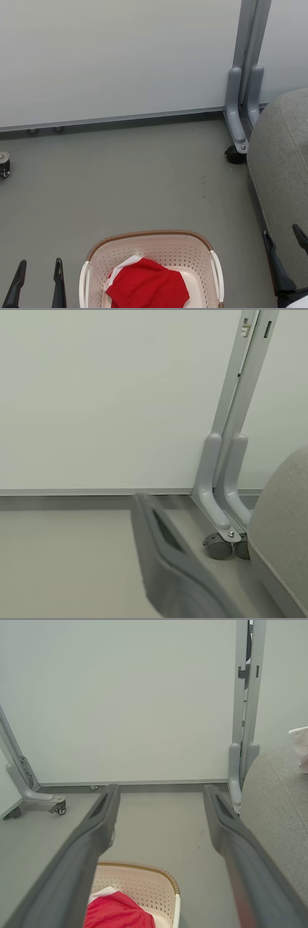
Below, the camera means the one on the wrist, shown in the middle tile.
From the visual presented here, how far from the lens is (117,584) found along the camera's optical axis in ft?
2.502

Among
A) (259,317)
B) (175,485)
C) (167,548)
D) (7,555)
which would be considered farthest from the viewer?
(175,485)

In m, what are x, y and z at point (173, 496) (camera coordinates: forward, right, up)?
(1.122, 0.056, -0.095)

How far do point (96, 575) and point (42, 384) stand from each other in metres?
0.432

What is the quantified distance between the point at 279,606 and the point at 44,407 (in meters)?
0.610

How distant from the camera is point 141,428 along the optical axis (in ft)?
2.950

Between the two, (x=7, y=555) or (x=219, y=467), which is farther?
(x=219, y=467)

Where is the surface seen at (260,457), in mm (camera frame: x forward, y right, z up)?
(1042, 262, 16)

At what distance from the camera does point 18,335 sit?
0.710 meters

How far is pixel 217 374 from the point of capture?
2.957 ft

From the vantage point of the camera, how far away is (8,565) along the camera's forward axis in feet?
2.414

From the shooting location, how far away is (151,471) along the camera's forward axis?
0.964 m

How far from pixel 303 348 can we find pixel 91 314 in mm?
490

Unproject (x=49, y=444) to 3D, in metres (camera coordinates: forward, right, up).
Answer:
(0.841, -0.240, 0.049)

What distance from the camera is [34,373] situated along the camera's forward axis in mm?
755

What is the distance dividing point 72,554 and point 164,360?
477 millimetres

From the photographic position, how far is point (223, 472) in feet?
3.316

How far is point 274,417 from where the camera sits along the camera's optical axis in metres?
0.999

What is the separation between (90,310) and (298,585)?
625 millimetres

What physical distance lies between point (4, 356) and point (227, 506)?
25.71 inches

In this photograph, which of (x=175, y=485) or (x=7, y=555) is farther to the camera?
(x=175, y=485)

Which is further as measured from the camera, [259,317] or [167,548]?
[259,317]

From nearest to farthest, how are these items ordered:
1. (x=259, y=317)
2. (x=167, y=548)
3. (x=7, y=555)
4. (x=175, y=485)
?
(x=167, y=548)
(x=7, y=555)
(x=259, y=317)
(x=175, y=485)
